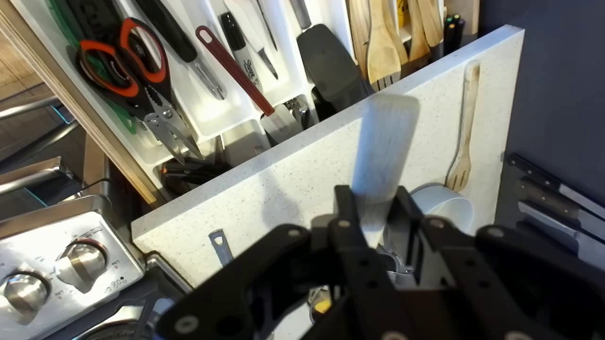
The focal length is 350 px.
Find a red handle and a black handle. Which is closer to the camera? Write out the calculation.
Red handle: pixel (204, 34), depth ≈ 46.9 cm
Black handle: pixel (536, 174), depth ≈ 68.0 cm
Compare the depths: 46.9 < 68.0
Answer: red handle
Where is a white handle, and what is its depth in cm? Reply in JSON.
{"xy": [246, 20], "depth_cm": 50.3}
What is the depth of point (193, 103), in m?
0.515
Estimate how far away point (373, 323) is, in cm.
7.3
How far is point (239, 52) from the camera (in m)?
0.507
